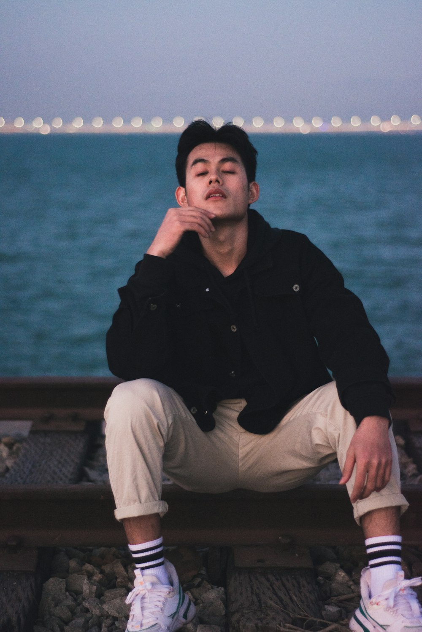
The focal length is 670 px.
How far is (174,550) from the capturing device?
2.96 metres

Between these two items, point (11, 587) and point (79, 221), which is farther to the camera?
point (79, 221)

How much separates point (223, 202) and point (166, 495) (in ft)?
4.17

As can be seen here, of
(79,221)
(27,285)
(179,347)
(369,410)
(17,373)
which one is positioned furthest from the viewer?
(79,221)

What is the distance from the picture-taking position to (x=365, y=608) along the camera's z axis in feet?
7.23

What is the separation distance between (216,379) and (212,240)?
0.60 metres

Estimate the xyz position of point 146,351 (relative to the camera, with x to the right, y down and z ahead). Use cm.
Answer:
(-25, 13, 256)

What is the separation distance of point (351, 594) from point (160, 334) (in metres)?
1.25

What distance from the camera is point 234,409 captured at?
2752 millimetres

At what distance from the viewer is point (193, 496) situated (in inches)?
114

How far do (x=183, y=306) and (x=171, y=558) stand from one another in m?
1.09

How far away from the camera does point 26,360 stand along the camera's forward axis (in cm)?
979

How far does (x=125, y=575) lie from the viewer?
9.23ft

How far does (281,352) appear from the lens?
2.71 metres

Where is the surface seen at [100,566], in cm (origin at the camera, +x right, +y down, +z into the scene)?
(-48, 109, 292)

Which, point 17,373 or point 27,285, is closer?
point 17,373

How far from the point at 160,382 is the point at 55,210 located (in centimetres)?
3322

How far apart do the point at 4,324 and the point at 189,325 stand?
9.74 metres

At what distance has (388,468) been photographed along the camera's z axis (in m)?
2.23

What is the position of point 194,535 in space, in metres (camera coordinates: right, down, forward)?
(-0.07, 0.95, 2.91)

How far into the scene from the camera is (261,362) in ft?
8.79

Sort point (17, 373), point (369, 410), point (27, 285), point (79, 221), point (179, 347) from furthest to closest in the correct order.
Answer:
point (79, 221)
point (27, 285)
point (17, 373)
point (179, 347)
point (369, 410)

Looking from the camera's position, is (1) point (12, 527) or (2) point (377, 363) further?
(1) point (12, 527)
